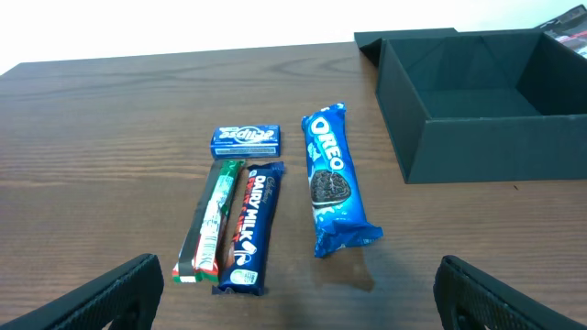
Camera distance of pixel column 432, row 177? Use millimeters.
Answer:
297mm
Is pixel column 237, row 314 less than 300mm away from where the picture was taken? Answer yes or no.
Answer:
Yes
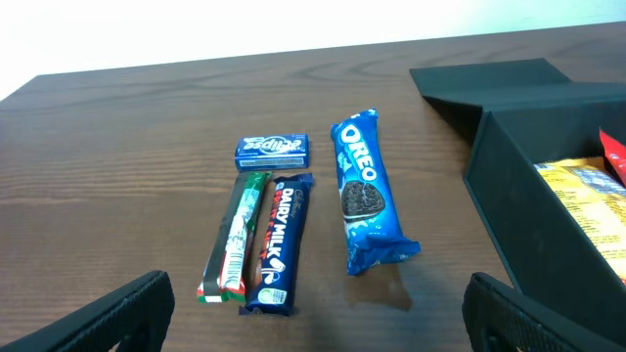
Camera distance of pixel column 543, row 268? Use millimeters.
Answer:
204mm
Is pixel column 356, row 62 less than 1000mm away from where the picture was taken? Answer yes or no.
Answer:
Yes
